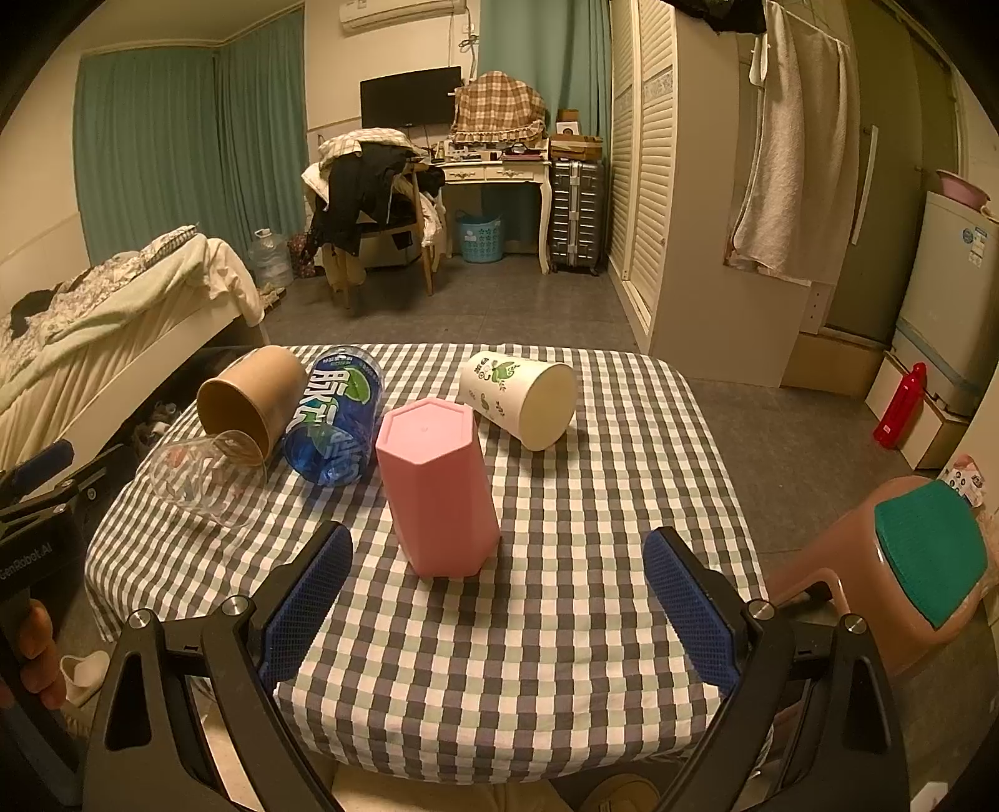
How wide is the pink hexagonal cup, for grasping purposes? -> 55 mm
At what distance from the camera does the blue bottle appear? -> 247 mm
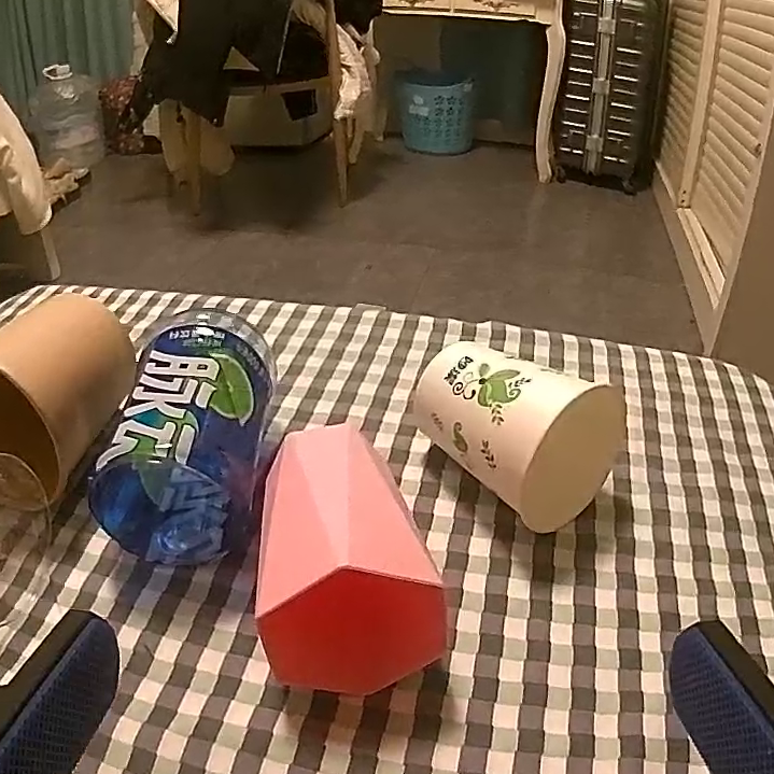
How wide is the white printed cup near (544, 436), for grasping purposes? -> 59 mm
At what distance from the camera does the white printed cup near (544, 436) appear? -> 258 mm
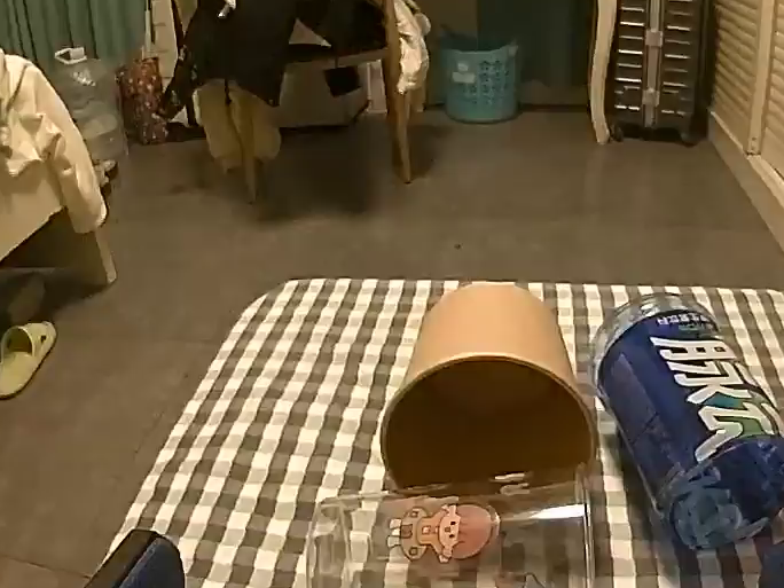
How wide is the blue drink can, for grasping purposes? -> 62 mm
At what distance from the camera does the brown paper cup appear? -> 323 mm
